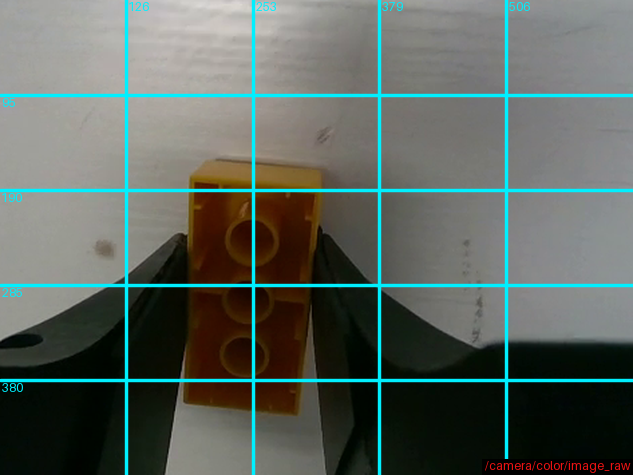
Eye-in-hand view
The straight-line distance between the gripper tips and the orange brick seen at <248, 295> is 2 cm.
